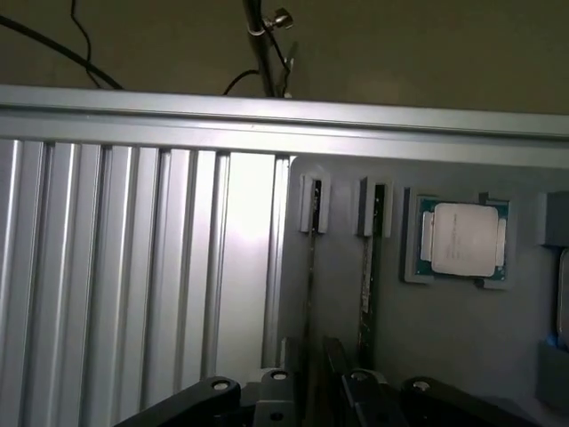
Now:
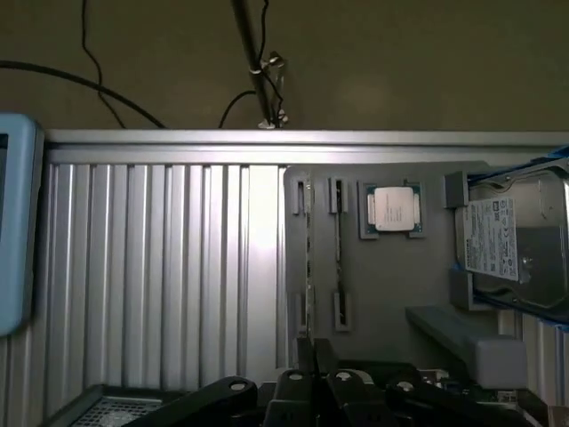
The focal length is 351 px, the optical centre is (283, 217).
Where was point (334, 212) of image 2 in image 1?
[368, 234]
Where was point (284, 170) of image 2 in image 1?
[290, 161]
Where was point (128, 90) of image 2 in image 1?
[120, 67]
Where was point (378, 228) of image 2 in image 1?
[435, 267]
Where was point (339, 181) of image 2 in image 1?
[381, 185]
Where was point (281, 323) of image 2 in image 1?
hidden
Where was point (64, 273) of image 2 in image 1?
out of view
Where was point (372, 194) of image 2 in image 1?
[430, 212]
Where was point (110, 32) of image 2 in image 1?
[107, 1]
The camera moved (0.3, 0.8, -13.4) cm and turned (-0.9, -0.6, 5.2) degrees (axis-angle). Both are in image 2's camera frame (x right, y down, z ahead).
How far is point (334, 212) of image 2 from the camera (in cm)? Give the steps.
Same point in image 1: (368, 234)
Lens distortion: small
Corrected for the turn = (368, 234) rotated by (0.9, 0.6, -5.2) degrees = (373, 221)
Parallax in x = 373 - 334 = 39 px
Pixels from centre = 373 - 283 = 90 px
Depth = (focal length × move right - pixels from centre × move ahead) / parallax = (351 × 0.3 - 90 × (-13.4)) / 39 = (105.3 - (-1206)) / 39 = 1311.3 / 39 = 33.6 cm
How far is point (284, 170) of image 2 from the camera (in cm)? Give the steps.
Same point in image 1: (290, 161)
Lens distortion: small
Corrected for the turn = (290, 161) rotated by (0.9, 0.6, -5.2) degrees = (288, 155)
Parallax in y = 155 - 170 = -15 px
Pixels from centre = 155 - 217 = -62 px
Depth = (focal length × move down - pixels from centre × move ahead) / parallax = (351 × 0.8 - (-62) × (-13.4)) / (-15) = (280.8 - 830.8) / (-15) = -550 / (-15) = 36.7 cm
